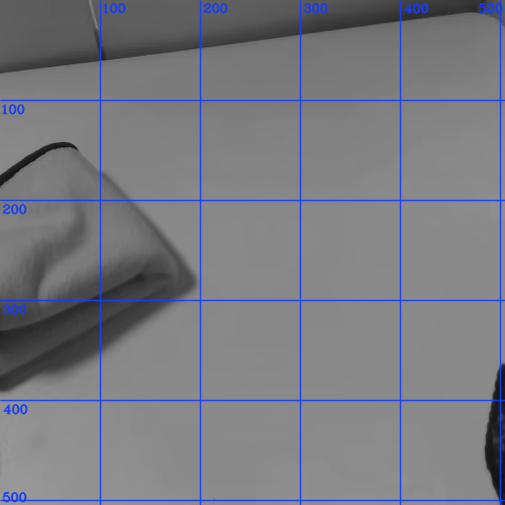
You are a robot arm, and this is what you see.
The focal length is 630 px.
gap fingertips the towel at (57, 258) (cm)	31.3
